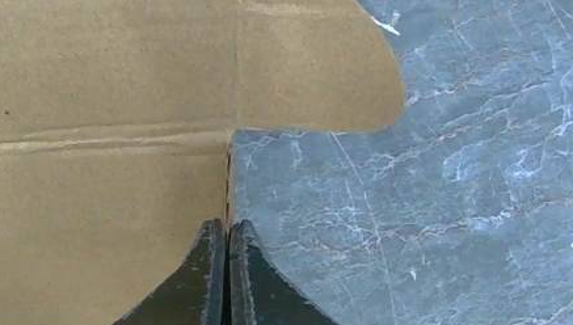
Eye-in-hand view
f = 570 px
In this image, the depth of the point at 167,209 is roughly 6.2 inches.
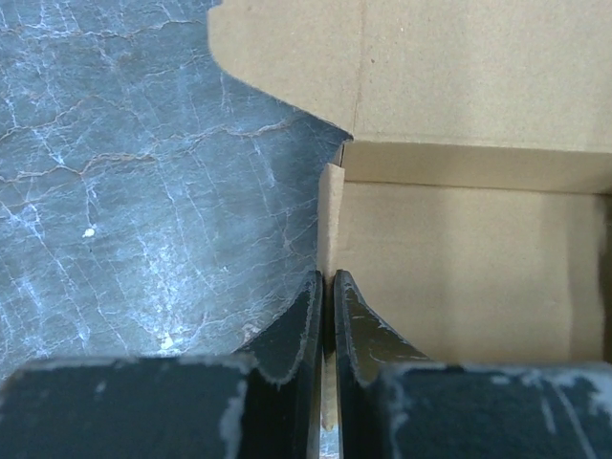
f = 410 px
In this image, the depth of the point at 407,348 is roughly 3.2 inches.
